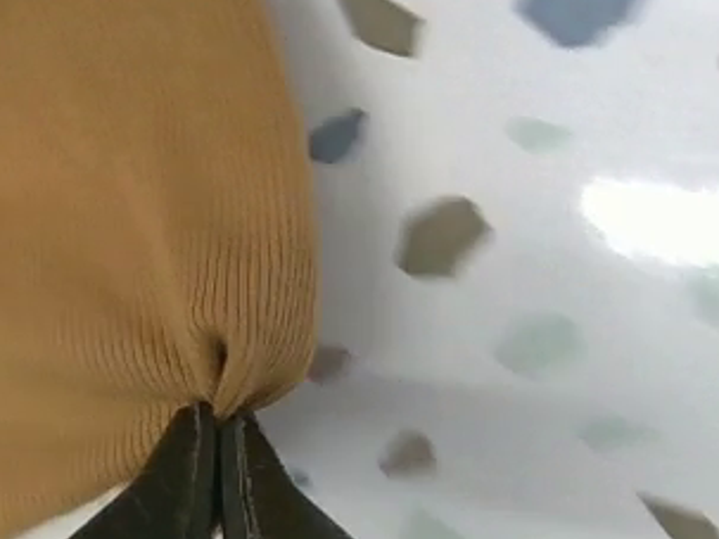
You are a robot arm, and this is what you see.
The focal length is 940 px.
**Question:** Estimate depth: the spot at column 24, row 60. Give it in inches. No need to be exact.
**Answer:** About 6 in.

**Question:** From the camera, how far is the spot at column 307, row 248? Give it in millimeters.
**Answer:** About 146 mm.

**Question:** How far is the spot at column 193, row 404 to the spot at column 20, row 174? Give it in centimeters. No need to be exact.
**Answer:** About 5 cm.

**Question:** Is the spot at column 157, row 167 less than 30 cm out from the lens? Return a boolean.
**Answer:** True

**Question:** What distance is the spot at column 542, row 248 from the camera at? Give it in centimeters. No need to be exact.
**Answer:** About 16 cm.

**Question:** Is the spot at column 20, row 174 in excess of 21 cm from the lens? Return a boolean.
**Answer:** False

